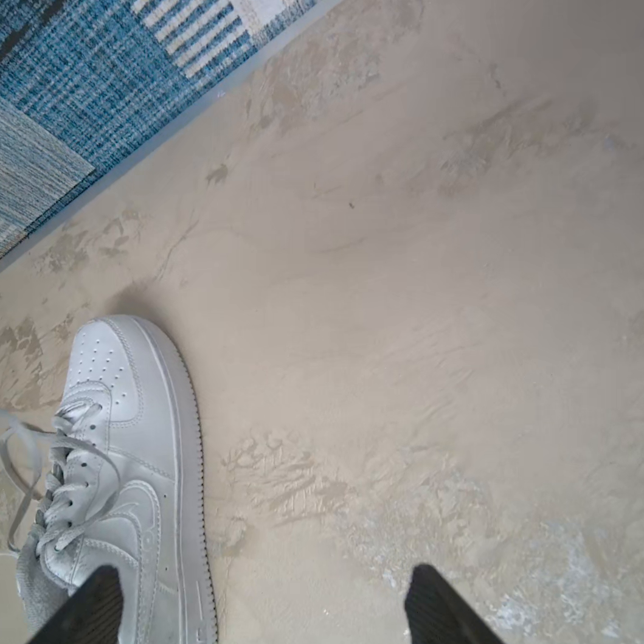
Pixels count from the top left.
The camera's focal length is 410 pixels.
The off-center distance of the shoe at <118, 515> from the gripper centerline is 91 millimeters left.
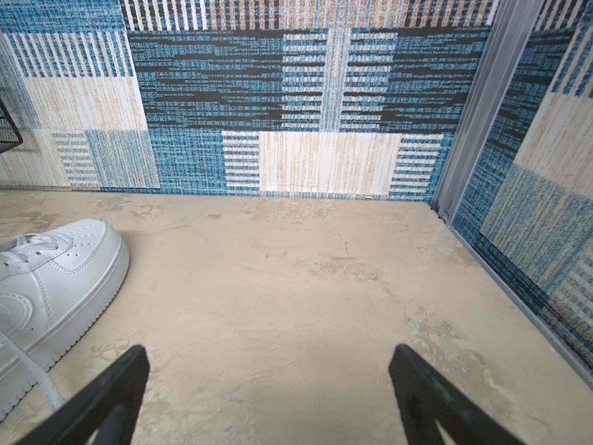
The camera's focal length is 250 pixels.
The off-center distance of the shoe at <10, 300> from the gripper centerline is 200 millimeters left.
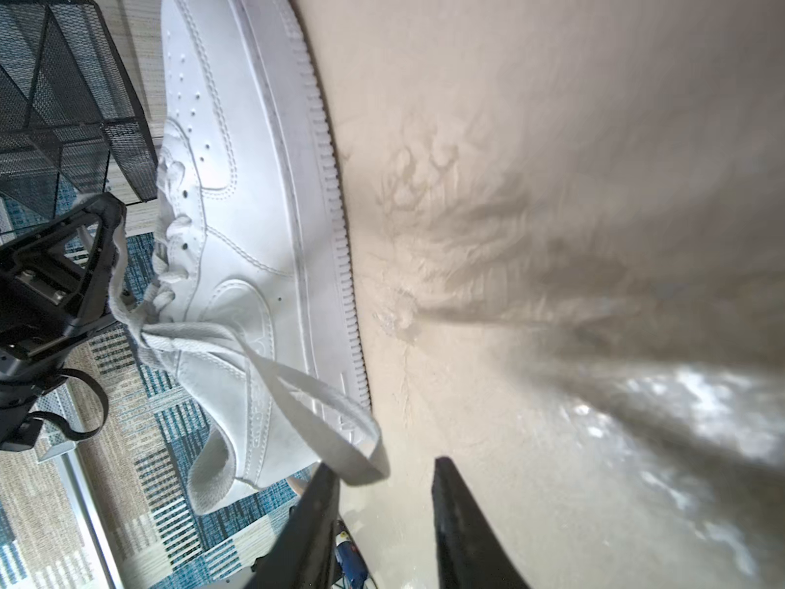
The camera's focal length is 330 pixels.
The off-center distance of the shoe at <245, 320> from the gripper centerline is 72 millimeters left.
